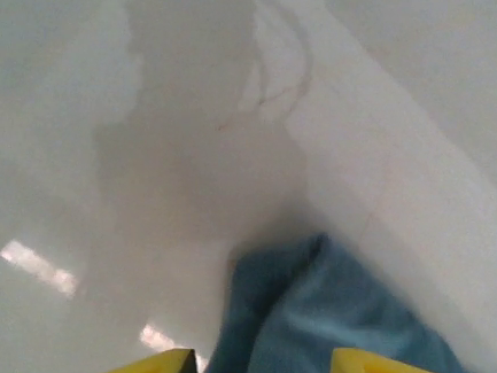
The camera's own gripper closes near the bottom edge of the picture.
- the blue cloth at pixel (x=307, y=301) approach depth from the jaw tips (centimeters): 3.2
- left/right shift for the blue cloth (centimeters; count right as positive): 1.3
